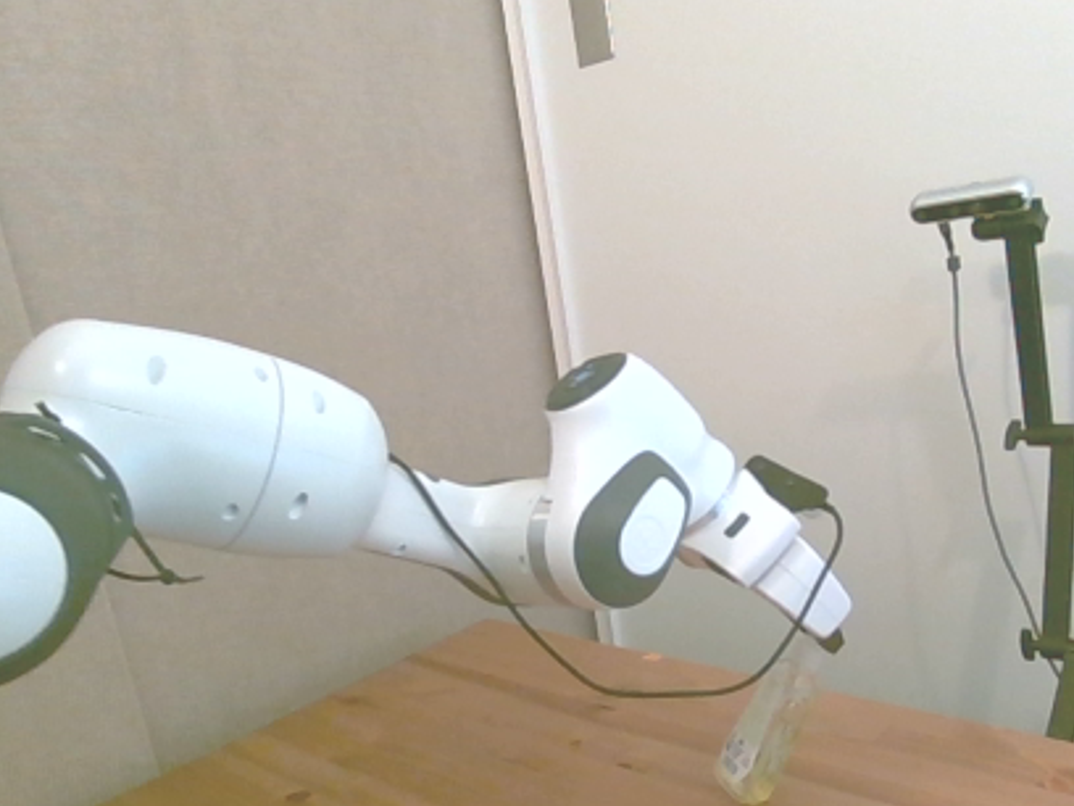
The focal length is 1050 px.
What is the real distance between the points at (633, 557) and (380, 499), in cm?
18.0
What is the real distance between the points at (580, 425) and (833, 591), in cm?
22.3
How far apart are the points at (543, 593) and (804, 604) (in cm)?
18.9
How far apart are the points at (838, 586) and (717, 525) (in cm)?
9.9
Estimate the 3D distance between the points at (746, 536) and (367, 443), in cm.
30.0
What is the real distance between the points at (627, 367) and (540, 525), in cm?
12.4
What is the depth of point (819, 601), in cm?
76.5
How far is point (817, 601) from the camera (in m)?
0.764
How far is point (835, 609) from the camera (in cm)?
77.2
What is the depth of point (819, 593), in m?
0.764
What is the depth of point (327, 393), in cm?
55.9
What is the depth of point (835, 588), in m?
0.768
